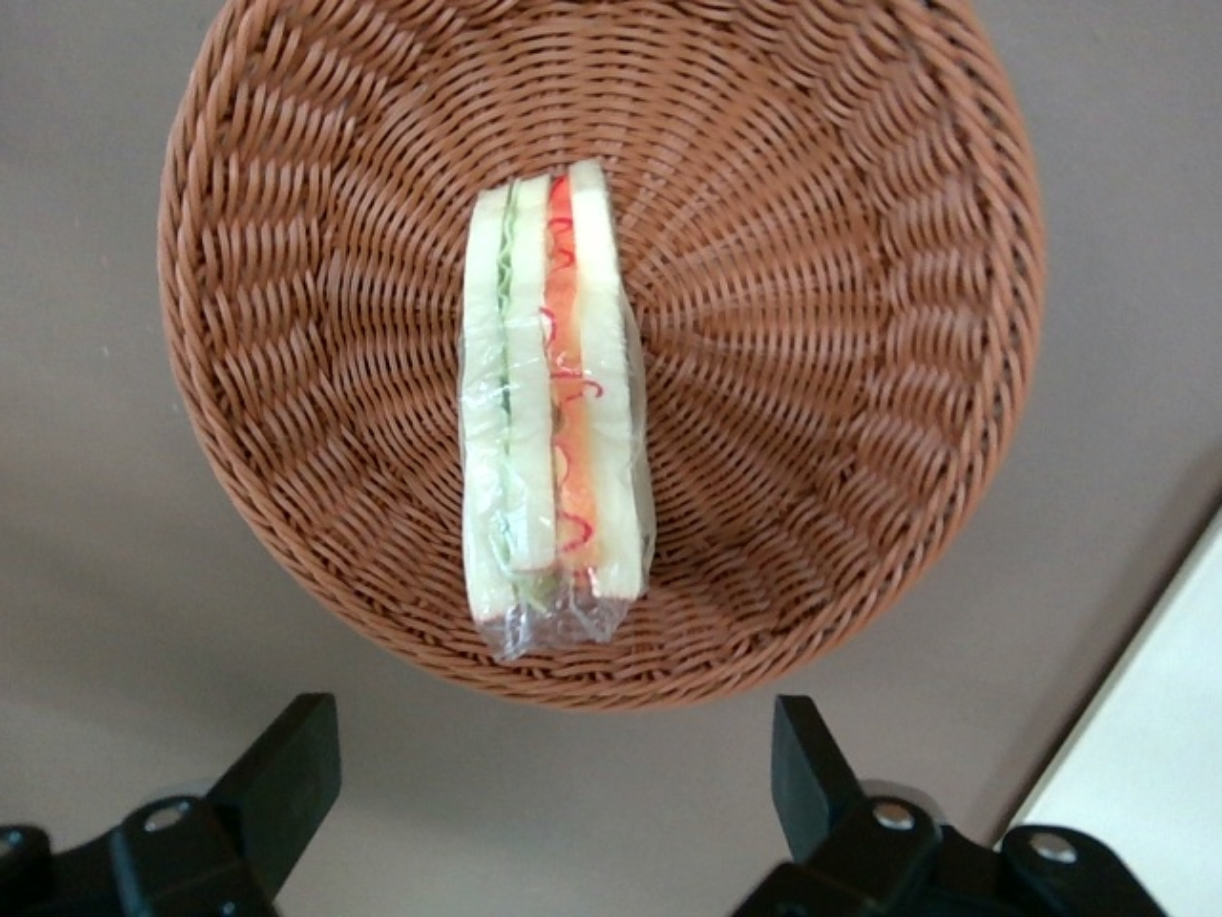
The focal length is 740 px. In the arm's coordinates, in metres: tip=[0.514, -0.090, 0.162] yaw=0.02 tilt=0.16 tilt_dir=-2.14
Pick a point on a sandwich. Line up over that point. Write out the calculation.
Sandwich: pixel (550, 449)
Going straight down, the gripper lands at: (582, 622)
Offset right in the picture ≈ -0.010 m
Offset up in the picture ≈ 0.042 m
Picture right, in the arm's axes = (cos(yaw), sin(yaw)) = (cos(0.02), sin(0.02)) = (1.000, 0.020)
Picture up, in the arm's axes = (-sin(yaw), cos(yaw)) = (-0.020, 1.000)
Move = offset right × picture right + offset up × picture up = -0.010 × (1.000, 0.020) + 0.042 × (-0.020, 1.000) = (-0.011, 0.042) m
Goal = tip + move = (0.514, -0.090) + (-0.011, 0.042) = (0.503, -0.048) m
Length of the move = √((-0.011)² + 0.042²) = 0.043 m
Already lined up (within 0.02 m)? 0.043 ≥ 0.02, so no
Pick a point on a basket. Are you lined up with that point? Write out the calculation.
Basket: pixel (860, 383)
Going straight down, the gripper lands at: (582, 622)
Offset right in the picture ≈ 0.094 m
Offset up in the picture ≈ 0.044 m
Picture right, in the arm's axes = (cos(yaw), sin(yaw)) = (cos(0.02), sin(0.02)) = (1.000, 0.020)
Picture up, in the arm's axes = (-sin(yaw), cos(yaw)) = (-0.020, 1.000)
Move = offset right × picture right + offset up × picture up = 0.094 × (1.000, 0.020) + 0.044 × (-0.020, 1.000) = (0.093, 0.046) m
Goal = tip + move = (0.514, -0.090) + (0.093, 0.046) = (0.607, -0.044) m
Length of the move = √(0.093² + 0.046²) = 0.104 m
Lined up (within 0.02 m)? 0.104 ≥ 0.02, so no
